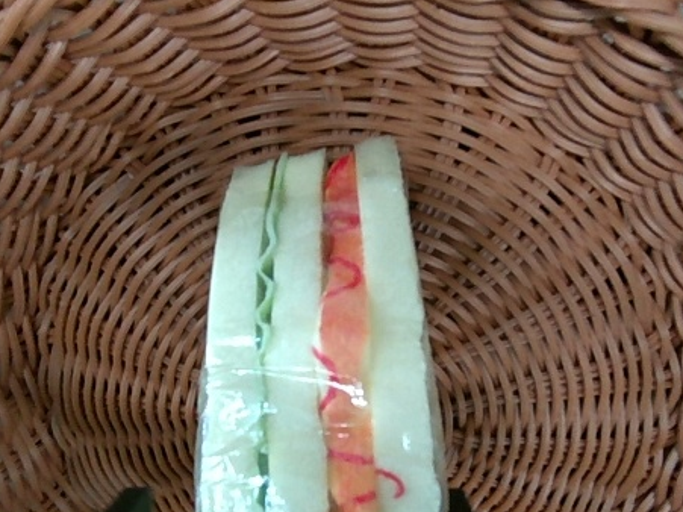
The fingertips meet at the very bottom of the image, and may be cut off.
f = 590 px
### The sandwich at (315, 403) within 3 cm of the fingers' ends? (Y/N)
N

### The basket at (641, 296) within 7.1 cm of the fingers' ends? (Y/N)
N

